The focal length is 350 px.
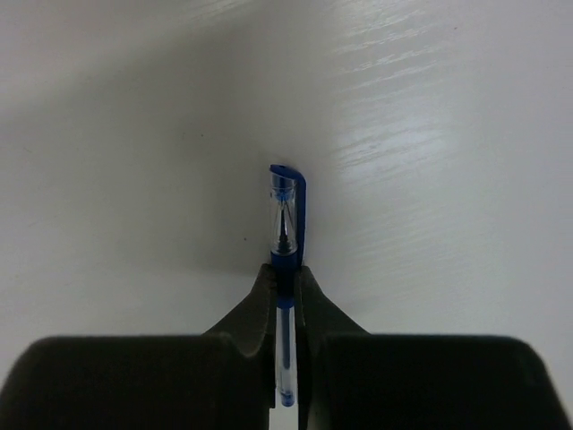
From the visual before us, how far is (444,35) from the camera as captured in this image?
0.102m

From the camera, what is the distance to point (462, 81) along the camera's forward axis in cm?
11.0

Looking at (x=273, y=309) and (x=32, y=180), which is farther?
(x=32, y=180)

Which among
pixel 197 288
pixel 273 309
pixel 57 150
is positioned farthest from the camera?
pixel 197 288

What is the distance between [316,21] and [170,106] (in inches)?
2.04

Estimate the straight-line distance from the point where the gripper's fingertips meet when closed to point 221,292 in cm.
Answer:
3.3

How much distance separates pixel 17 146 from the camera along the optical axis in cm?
11.9

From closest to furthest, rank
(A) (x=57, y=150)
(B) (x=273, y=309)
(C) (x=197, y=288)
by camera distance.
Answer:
(B) (x=273, y=309) → (A) (x=57, y=150) → (C) (x=197, y=288)

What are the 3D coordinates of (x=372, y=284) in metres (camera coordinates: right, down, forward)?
(0.036, 0.030, 0.158)

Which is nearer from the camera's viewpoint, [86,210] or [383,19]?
[383,19]

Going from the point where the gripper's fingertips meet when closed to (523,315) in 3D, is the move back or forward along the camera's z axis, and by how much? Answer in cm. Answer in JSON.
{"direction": "forward", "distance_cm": 2.3}

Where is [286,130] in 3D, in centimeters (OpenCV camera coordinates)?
(-0.1, -2.9, 11.7)

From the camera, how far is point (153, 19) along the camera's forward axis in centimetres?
9.9

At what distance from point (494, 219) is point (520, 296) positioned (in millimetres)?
52

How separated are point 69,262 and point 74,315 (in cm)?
3.4

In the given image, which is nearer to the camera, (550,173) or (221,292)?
(550,173)

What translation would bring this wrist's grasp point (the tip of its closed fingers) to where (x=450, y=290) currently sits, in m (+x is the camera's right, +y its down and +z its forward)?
(0.076, 0.010, 0.012)

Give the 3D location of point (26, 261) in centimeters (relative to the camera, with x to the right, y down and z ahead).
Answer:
(-11.2, 1.8, 14.7)

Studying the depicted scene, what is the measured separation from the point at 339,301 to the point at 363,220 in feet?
0.150

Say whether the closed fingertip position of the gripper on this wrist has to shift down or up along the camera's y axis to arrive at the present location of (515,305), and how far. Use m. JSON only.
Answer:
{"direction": "down", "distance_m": 0.019}

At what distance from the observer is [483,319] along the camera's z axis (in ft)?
0.565

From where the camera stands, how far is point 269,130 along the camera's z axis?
0.383 feet

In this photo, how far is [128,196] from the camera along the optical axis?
0.429 ft

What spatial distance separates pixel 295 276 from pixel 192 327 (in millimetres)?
73

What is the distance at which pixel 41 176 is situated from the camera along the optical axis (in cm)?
12.5

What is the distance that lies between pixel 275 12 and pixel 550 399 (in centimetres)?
10.3

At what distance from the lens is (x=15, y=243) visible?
0.142 meters
